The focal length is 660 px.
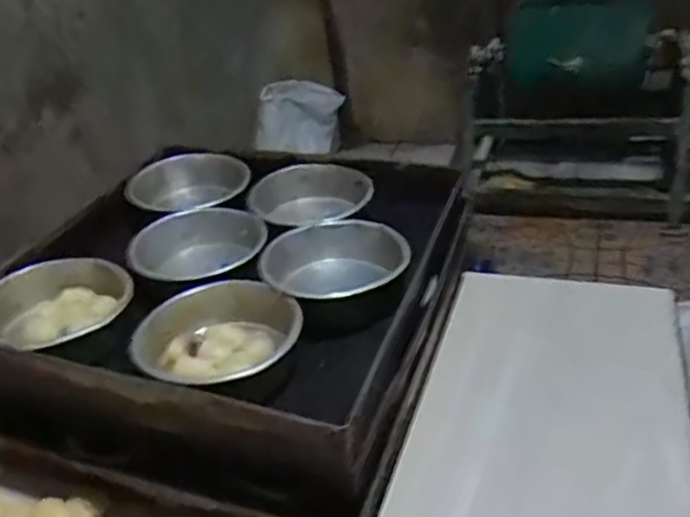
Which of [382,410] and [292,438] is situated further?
[382,410]

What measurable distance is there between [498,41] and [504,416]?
2.316 m

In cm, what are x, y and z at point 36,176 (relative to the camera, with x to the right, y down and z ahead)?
(-78.8, -20.9, 168.0)

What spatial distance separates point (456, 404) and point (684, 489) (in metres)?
0.229

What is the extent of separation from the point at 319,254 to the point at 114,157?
1.271 metres

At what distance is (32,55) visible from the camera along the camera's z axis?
1585mm

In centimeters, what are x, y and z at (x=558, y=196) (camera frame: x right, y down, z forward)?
(85.6, -24.9, 268.2)

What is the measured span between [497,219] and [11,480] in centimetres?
242.2

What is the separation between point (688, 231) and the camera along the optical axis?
100.46 inches

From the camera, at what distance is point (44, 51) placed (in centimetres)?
159.8

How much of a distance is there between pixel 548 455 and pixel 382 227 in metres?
0.303

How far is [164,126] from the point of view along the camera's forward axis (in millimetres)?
1892

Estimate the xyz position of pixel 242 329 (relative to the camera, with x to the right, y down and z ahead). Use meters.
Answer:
(-0.105, 0.072, 0.679)

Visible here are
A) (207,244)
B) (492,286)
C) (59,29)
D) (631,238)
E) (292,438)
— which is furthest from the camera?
(631,238)

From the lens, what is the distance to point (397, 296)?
2.204 feet

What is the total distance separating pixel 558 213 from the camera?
9.179 feet

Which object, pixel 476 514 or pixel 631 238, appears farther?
pixel 631 238

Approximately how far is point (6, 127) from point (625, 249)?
7.106 feet

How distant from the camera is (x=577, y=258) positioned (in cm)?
262.1

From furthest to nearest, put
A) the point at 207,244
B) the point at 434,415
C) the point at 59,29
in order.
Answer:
the point at 59,29 → the point at 207,244 → the point at 434,415

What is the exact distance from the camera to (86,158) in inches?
70.52

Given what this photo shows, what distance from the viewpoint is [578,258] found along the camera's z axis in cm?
261.4

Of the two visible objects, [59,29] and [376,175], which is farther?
[59,29]
